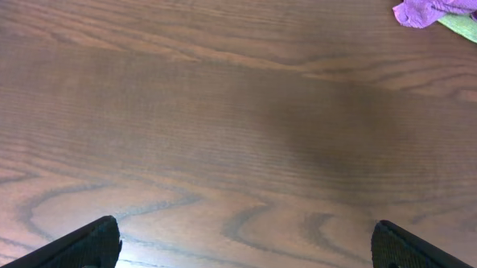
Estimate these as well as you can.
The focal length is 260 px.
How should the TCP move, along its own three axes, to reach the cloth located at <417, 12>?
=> Right 10.0 inches; up 3.5 inches; forward 14.0 inches.
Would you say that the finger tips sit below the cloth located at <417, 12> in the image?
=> Yes.
